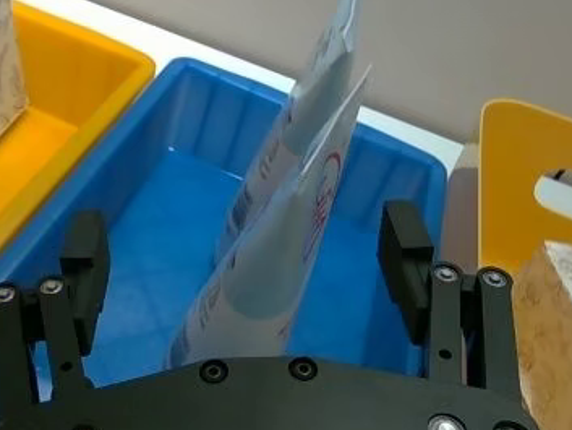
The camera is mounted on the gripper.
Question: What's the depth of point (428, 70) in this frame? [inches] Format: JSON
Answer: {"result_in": 21.5}

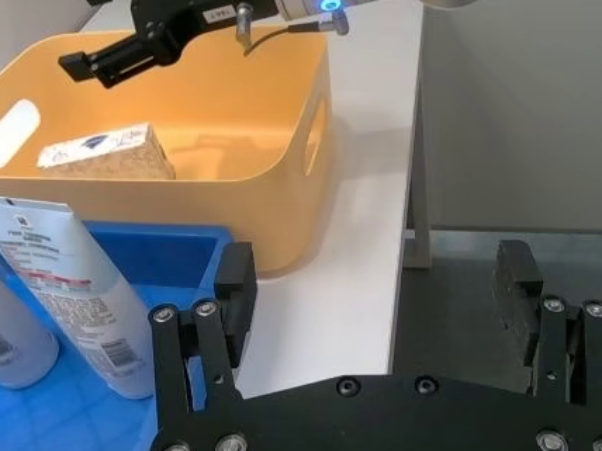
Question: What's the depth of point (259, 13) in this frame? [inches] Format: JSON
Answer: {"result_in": 14.3}

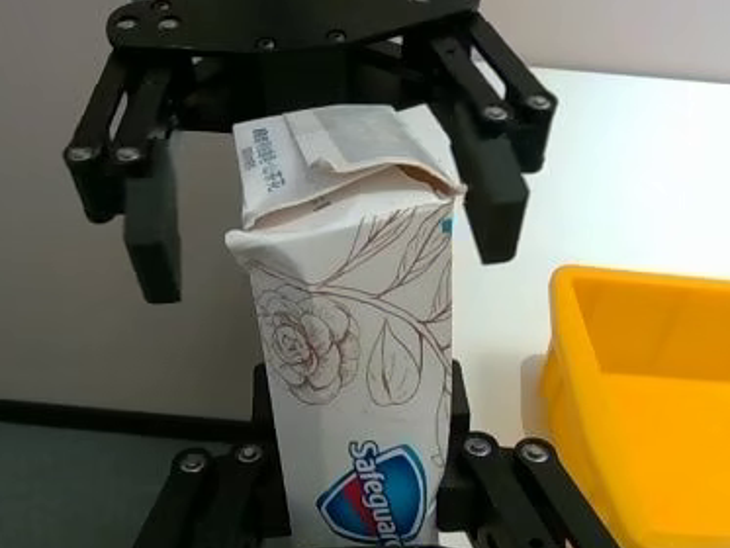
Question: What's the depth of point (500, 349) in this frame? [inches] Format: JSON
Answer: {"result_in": 18.6}

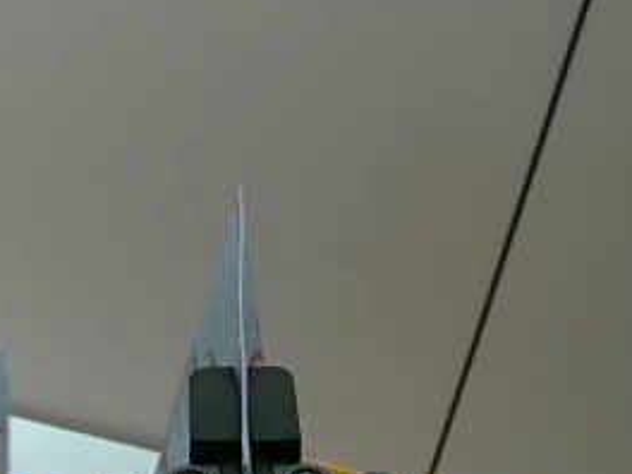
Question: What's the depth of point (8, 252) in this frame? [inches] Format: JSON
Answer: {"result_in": 23.2}

